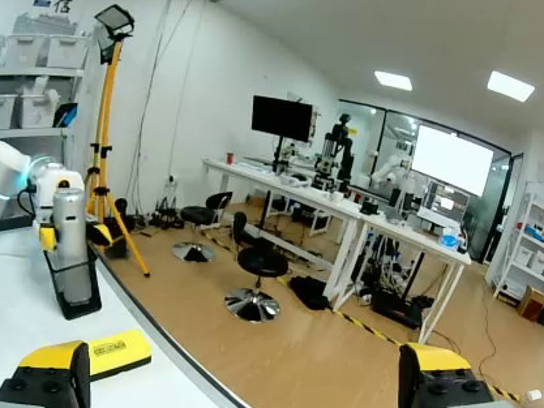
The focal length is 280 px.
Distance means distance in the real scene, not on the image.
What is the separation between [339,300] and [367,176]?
5.985ft

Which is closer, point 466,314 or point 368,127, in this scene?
point 466,314

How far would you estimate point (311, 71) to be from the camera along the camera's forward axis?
4661 mm

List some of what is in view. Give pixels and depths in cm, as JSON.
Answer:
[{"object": "eraser", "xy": [108, 355], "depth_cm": 26.1}, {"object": "probe", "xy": [69, 223], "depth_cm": 30.9}]

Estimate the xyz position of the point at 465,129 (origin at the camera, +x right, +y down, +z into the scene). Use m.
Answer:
(3.924, -1.580, 4.422)

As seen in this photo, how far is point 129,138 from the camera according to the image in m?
2.40

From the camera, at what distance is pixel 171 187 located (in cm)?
298.2

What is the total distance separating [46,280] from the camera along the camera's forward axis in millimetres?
373

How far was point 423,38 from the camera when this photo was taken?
7.844ft

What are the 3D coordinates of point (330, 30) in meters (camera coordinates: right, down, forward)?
(0.819, -2.288, 3.051)

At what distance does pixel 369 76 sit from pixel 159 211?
4122 millimetres

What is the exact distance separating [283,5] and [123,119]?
7.309 feet

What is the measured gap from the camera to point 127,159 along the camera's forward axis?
96.01 inches

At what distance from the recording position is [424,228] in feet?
6.18

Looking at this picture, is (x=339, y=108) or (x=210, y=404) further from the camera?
(x=339, y=108)

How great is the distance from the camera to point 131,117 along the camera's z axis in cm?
234.1

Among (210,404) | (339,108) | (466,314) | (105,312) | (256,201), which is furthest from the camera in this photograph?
(339,108)

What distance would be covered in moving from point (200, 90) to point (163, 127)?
2.093 feet
